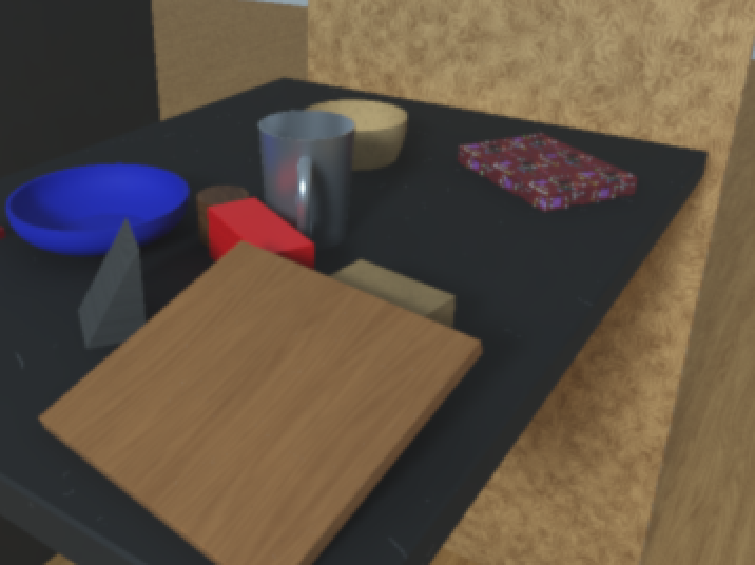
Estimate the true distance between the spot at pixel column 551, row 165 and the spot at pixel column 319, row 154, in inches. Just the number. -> 10.4
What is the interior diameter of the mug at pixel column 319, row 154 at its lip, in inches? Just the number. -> 2.8
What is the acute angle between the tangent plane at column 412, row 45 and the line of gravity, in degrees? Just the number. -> 0
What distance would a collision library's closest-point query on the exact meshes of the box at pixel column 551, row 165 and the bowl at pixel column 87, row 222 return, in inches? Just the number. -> 11.2
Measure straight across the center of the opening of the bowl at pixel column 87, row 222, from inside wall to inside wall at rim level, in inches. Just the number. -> 5.2
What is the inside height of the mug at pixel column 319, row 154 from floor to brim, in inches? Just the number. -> 3.5
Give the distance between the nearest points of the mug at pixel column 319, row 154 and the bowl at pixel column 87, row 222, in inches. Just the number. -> 2.3
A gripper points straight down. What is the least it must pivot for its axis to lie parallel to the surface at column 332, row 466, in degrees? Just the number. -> 71
